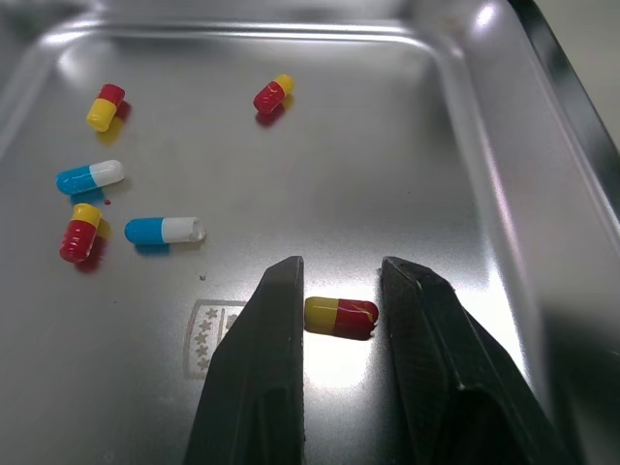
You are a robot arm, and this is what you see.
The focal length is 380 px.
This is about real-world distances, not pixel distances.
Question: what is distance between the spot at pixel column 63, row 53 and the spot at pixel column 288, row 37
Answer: Approximately 9.3 cm

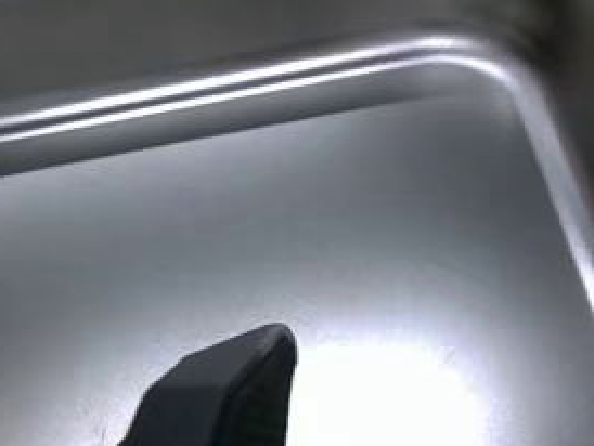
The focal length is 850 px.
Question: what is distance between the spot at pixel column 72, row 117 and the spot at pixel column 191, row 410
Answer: Approximately 13.9 cm

